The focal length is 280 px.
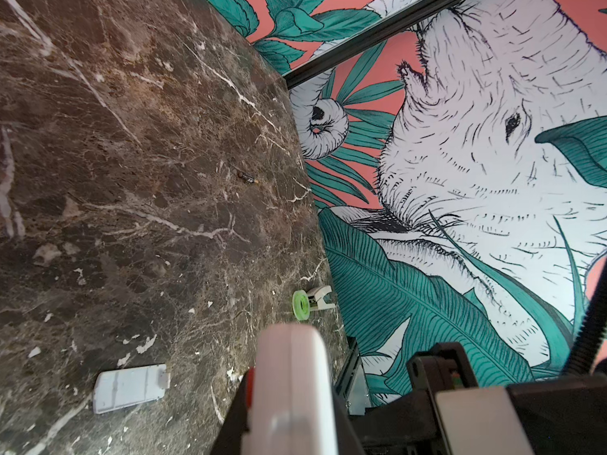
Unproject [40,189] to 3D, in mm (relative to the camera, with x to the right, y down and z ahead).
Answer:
(-188, -25, 183)

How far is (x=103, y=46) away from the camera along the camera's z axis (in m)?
0.25

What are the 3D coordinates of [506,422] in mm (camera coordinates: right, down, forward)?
(58, 52, 84)

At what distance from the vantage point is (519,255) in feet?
2.17

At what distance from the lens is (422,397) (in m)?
0.15

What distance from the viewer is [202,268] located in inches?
12.36

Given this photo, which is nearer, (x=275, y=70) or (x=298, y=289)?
(x=298, y=289)

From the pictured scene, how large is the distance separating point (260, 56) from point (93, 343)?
62.7cm

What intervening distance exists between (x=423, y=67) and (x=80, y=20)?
71.8 centimetres

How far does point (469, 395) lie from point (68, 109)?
307mm

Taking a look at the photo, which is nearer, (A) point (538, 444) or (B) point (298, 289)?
(A) point (538, 444)

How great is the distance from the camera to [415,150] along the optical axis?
0.73 m

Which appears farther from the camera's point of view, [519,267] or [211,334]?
[519,267]

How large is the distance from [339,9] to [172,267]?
658 mm

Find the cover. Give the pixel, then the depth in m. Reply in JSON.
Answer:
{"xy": [130, 387], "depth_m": 0.209}

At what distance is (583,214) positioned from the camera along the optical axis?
24.34 inches

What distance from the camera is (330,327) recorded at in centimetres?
64.5

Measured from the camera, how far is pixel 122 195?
0.24 metres
